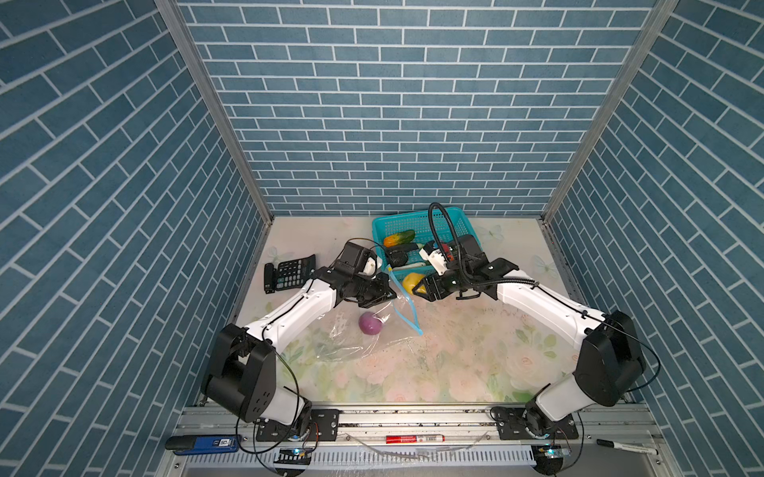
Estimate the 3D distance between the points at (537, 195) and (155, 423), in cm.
139.2
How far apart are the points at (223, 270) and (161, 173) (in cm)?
36.2
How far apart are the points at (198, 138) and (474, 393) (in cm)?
106.5
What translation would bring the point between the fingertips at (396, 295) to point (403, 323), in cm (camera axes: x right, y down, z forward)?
1.9, 7.5, -1.8
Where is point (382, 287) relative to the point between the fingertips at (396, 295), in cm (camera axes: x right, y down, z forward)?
-3.6, -3.9, -9.2
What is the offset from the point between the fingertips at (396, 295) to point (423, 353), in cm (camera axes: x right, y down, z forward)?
8.0, 17.8, 3.9
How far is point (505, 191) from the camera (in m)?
1.169
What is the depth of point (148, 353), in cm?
66.5
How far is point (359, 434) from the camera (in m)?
0.743
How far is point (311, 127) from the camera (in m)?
0.962
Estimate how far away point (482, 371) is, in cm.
84.6
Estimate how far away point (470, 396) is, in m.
0.800
